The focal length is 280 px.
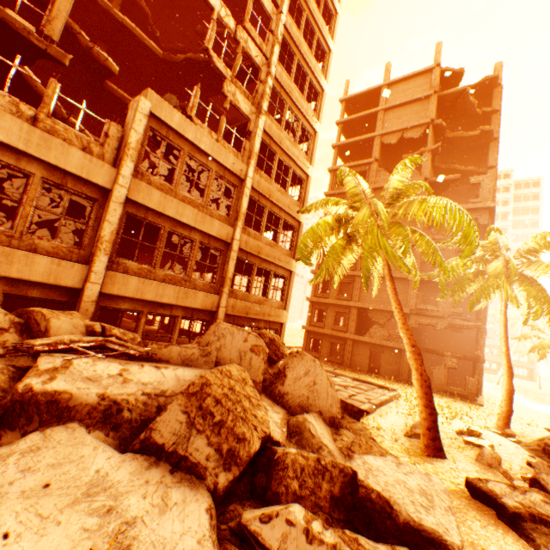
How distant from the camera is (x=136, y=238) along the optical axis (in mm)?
16234

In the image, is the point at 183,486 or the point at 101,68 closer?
the point at 183,486

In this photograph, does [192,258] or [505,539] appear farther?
[192,258]

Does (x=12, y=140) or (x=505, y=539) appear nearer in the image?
(x=505, y=539)

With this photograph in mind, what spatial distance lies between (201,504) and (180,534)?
37 centimetres

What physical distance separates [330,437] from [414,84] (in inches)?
1389

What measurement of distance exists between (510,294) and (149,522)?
15219mm

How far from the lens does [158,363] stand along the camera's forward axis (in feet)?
18.3

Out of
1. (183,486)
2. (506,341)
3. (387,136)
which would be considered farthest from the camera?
(387,136)

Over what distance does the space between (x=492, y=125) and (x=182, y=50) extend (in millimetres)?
29845

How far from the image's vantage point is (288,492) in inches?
146

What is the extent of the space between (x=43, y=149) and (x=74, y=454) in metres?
7.20

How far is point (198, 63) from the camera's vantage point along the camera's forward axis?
13930 mm

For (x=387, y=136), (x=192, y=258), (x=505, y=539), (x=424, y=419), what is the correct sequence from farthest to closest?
(x=387, y=136)
(x=192, y=258)
(x=424, y=419)
(x=505, y=539)

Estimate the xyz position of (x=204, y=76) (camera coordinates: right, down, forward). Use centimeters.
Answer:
(-379, -1064, 1470)

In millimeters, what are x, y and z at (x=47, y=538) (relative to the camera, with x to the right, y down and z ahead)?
(-2076, 2406, 2512)

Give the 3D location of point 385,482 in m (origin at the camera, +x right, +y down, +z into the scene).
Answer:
(1.79, 3.37, 4.46)

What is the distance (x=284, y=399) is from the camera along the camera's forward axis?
7.06m

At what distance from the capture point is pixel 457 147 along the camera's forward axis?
29.0 metres

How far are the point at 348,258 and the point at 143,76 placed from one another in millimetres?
15604

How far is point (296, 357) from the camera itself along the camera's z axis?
7543mm

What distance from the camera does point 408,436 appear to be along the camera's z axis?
9.31 m

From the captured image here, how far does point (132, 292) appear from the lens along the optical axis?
8.80 m
